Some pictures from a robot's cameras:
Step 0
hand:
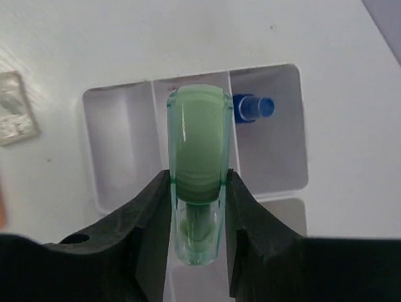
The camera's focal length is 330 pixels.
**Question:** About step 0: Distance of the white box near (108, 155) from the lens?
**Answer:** ~12.1 inches

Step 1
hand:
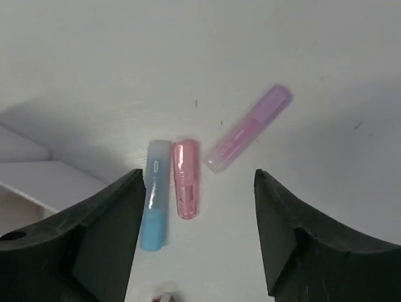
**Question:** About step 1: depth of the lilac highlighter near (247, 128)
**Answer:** ~14.0 inches

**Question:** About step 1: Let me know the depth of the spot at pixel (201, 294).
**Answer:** ~14.4 inches

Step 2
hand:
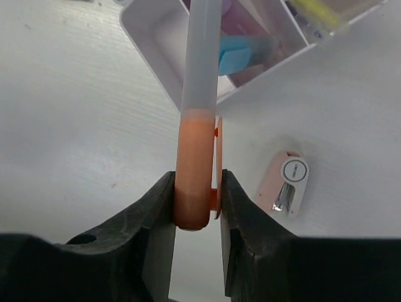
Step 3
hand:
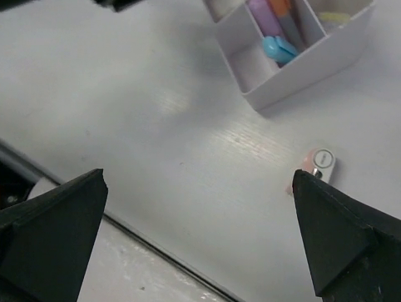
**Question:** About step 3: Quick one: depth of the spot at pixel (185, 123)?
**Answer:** ~17.8 inches

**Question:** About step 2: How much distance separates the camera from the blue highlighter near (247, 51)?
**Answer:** ~7.4 inches

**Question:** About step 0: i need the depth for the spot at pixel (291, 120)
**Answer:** ~9.5 inches

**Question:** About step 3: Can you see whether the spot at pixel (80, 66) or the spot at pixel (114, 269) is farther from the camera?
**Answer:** the spot at pixel (80, 66)

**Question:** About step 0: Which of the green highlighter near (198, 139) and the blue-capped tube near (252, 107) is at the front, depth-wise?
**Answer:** the green highlighter

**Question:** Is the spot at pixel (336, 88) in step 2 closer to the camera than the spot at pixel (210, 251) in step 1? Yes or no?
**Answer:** yes

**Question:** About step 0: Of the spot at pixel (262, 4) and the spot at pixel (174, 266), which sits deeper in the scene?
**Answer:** the spot at pixel (262, 4)

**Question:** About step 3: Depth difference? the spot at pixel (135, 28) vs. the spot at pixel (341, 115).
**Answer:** ~4.6 inches

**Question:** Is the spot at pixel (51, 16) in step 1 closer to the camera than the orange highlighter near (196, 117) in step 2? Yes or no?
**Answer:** no

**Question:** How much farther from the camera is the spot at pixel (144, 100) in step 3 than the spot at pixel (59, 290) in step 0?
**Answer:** 17.0 inches

